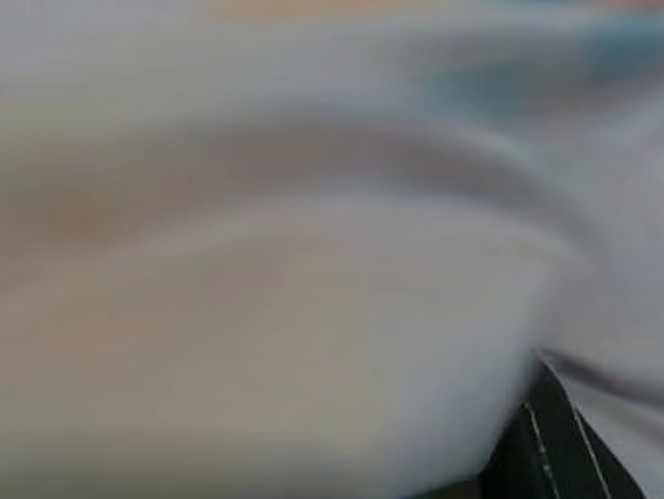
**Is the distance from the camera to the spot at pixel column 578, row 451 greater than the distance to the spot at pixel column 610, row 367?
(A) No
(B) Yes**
(A) No

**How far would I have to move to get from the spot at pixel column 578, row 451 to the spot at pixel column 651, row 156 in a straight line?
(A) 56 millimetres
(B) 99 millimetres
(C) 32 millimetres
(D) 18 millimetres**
(A) 56 millimetres

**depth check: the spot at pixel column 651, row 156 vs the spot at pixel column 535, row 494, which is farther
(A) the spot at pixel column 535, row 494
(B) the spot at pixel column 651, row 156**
(B) the spot at pixel column 651, row 156

